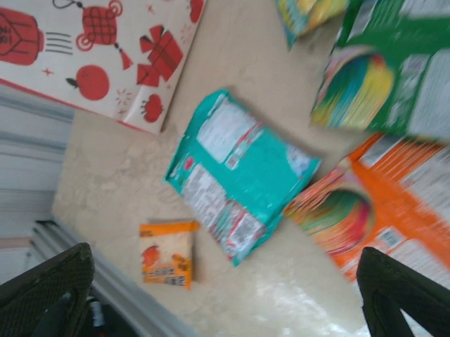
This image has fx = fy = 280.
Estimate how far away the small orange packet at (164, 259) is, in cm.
33.5
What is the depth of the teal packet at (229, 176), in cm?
29.9
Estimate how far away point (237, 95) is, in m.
0.323
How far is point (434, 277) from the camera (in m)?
0.173
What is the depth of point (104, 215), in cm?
45.9
